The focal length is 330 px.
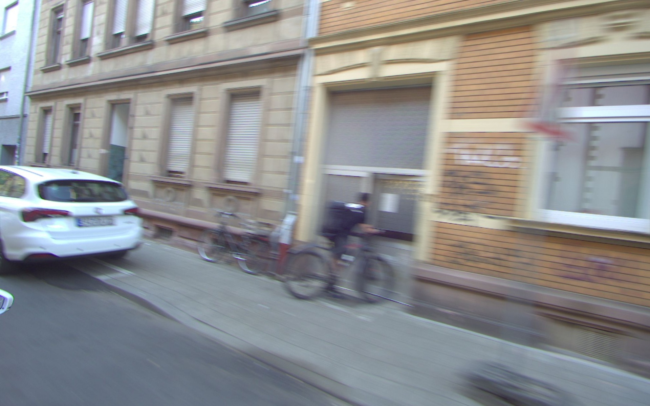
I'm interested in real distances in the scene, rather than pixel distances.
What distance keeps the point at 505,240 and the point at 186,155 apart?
23.4 ft

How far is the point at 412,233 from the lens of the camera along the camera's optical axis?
17.5ft

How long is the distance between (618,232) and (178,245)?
25.7 ft

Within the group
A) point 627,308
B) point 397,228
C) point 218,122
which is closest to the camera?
point 627,308

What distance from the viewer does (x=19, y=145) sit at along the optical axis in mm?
12939

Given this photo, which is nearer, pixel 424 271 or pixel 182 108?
pixel 424 271

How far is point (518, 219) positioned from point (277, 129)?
439cm

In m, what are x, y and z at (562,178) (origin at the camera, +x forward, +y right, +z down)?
(4.57, 3.23, -0.44)

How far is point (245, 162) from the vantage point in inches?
282

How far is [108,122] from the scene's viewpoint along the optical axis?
9.87 meters

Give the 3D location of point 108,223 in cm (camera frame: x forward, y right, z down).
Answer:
(506, -331, 16)

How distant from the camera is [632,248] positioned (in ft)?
12.4

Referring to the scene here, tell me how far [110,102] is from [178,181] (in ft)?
13.9

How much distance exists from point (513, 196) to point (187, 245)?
6.50 meters

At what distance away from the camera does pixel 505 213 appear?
4447mm

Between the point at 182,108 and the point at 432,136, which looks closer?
the point at 432,136

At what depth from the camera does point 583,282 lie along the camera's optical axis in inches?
158

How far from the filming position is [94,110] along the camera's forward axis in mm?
10245

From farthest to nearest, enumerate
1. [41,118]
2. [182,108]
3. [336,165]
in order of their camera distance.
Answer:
[41,118], [182,108], [336,165]

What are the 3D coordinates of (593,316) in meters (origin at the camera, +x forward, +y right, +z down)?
(3.86, 3.09, 1.16)

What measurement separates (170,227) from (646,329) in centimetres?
845

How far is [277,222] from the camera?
6.41 m
